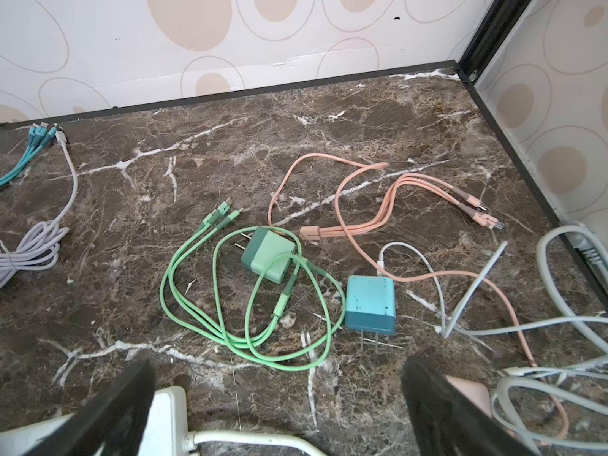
With x counting up from the image's left edge, would assigning the blue plug at x=370, y=304's x to the green plug at x=269, y=255 by mistake give an x that is too small or too large? Too large.
Suppose someone mistakenly exchanged the positions of the green plug at x=269, y=255 and the blue plug at x=370, y=304. Would the blue plug at x=370, y=304 end up on the left or right of the green plug at x=269, y=255 from this camera's view? Left.
